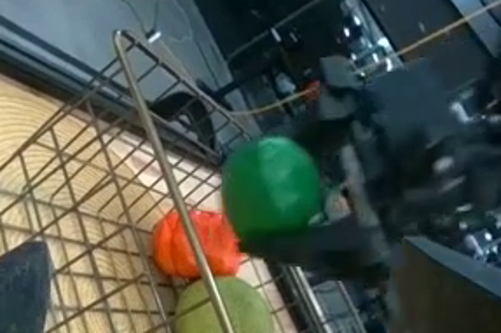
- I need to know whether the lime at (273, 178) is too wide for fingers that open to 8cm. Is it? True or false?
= false
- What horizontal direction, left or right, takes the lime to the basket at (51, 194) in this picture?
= left
